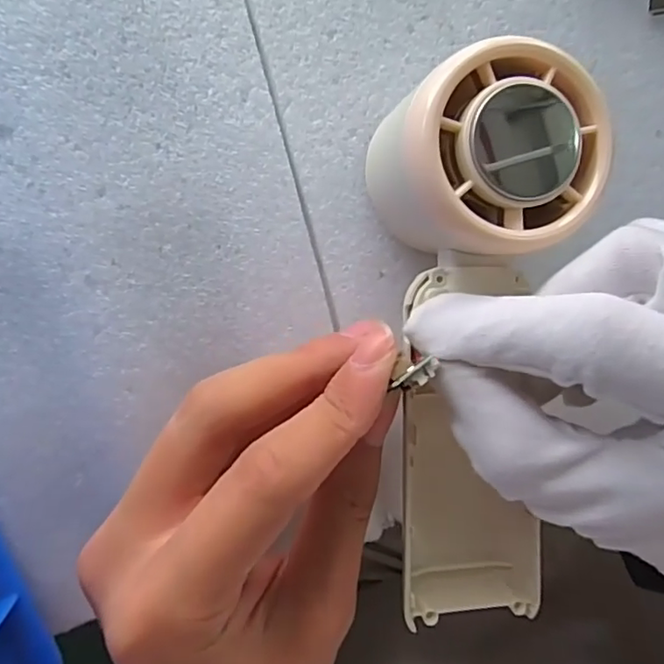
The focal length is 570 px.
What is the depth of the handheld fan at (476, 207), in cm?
17.4
